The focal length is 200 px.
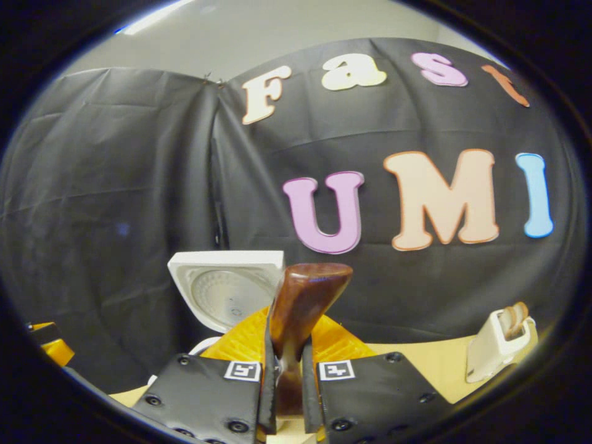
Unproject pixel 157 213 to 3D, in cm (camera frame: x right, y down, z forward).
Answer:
(-60.3, -4.8, 71.2)

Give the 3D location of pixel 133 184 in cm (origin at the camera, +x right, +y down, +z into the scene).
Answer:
(-69.7, -19.2, 62.4)

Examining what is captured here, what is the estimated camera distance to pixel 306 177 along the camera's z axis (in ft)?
2.185

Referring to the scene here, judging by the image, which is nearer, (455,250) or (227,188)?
(455,250)

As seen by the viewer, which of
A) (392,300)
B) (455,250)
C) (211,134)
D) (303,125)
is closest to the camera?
(455,250)

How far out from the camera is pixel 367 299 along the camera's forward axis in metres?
0.595

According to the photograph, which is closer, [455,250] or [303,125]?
[455,250]

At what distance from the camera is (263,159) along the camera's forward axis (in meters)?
0.742

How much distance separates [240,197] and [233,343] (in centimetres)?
75.2

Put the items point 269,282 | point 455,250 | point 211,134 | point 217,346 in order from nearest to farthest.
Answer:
point 217,346 → point 269,282 → point 455,250 → point 211,134

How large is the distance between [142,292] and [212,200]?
0.576 meters

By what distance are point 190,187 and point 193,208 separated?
0.100m

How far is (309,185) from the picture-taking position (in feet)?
2.168

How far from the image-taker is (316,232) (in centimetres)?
66.5

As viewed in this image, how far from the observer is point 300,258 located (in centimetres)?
70.2

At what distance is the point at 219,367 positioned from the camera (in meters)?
0.058

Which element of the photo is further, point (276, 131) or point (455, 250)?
point (276, 131)

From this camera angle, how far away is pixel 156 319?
2.086 ft

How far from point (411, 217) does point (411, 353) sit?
0.472m

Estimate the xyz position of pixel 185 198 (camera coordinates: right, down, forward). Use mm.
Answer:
(-470, -115, 747)

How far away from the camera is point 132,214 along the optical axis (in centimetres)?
62.1

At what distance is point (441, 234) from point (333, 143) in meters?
0.474

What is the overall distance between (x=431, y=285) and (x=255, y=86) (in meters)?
1.161
